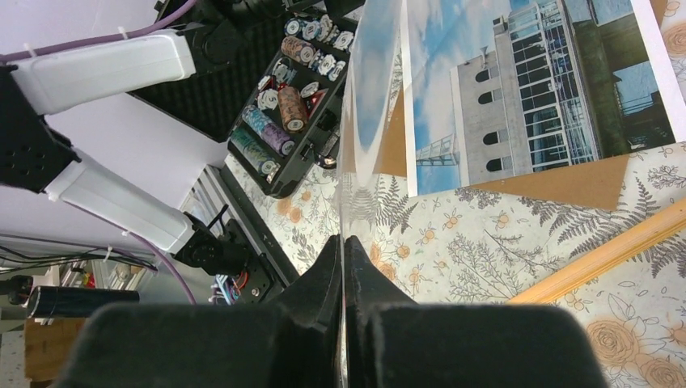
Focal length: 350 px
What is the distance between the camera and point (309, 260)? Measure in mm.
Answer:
579 mm
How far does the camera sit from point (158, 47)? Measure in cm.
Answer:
41.7 cm
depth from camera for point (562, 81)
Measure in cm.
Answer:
40.7 cm
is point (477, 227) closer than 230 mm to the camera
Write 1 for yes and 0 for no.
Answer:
0
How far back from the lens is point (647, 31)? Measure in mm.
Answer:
369 mm
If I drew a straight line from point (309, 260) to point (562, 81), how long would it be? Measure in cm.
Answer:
43.2 cm
